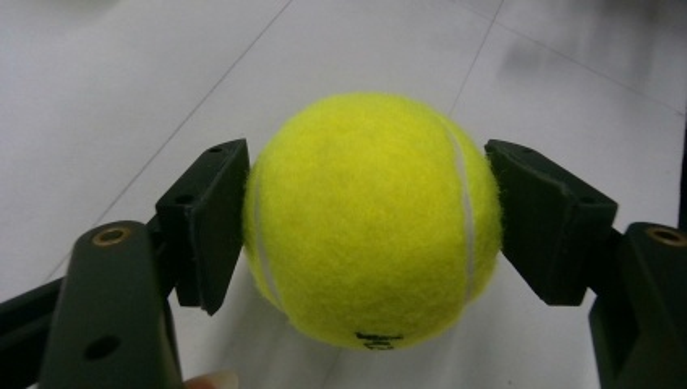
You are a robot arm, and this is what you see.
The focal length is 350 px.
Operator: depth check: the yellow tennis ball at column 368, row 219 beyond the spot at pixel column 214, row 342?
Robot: no
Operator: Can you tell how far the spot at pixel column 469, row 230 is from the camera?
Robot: 6.7 centimetres
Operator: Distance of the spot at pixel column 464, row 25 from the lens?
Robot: 18.2 centimetres
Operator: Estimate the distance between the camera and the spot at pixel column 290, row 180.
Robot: 6.6 centimetres
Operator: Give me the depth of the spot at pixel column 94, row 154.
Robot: 12.7 centimetres
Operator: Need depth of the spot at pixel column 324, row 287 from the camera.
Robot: 6.4 centimetres
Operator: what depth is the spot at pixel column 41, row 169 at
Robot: 12.2 centimetres
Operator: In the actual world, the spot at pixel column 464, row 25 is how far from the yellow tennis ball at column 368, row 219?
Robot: 16.3 centimetres
